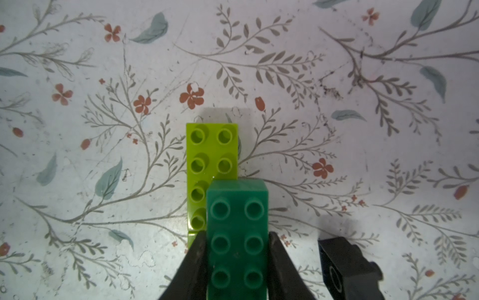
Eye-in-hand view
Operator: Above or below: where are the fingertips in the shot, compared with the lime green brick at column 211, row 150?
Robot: In the shot, the fingertips are below the lime green brick at column 211, row 150.
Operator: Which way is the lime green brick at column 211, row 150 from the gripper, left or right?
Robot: Left for the lime green brick at column 211, row 150.
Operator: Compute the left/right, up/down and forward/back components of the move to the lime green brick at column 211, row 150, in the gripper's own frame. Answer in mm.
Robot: Move 17 millimetres left, 39 millimetres up and 30 millimetres forward.
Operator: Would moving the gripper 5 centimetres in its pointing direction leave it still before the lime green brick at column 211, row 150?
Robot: no
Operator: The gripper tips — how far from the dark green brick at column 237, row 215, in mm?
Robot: Something like 24 millimetres.
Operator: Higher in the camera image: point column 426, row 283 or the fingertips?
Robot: The fingertips are higher in the camera image.
